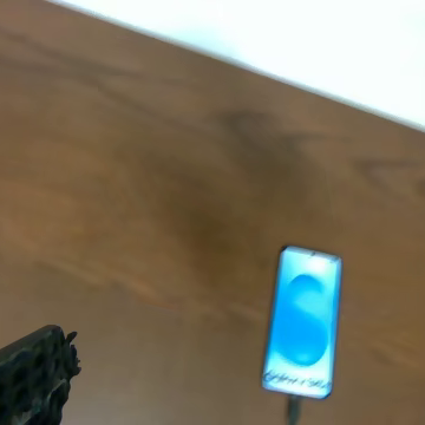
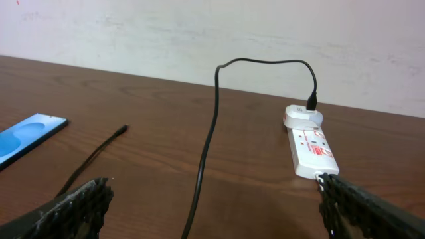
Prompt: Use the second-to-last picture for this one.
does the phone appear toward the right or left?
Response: right

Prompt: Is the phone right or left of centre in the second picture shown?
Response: left

